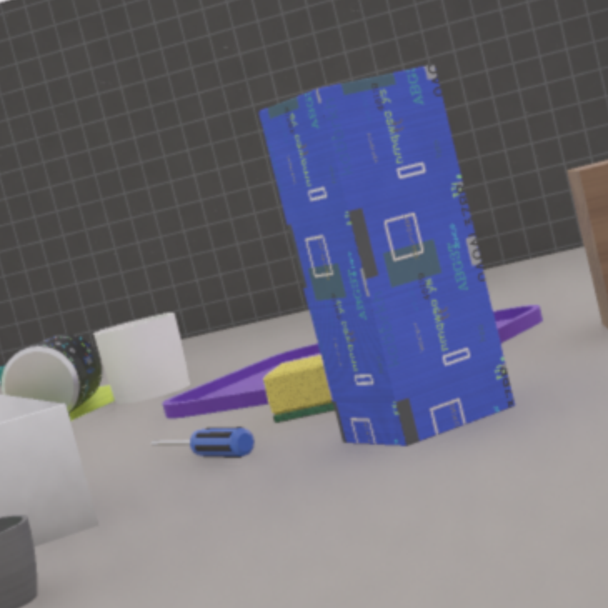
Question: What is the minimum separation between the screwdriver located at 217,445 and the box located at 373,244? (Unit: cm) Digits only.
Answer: 6.8

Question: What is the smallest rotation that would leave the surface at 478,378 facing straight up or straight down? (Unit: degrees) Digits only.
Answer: 90

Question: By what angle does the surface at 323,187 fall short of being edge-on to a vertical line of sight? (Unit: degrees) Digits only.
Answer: 0

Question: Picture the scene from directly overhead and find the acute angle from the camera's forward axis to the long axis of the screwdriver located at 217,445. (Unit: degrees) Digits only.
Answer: 35

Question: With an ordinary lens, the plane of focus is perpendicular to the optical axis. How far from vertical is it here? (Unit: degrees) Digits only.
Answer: 4

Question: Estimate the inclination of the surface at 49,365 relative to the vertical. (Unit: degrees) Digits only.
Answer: 0

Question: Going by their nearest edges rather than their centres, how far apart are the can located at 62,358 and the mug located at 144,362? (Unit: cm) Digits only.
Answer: 0.7

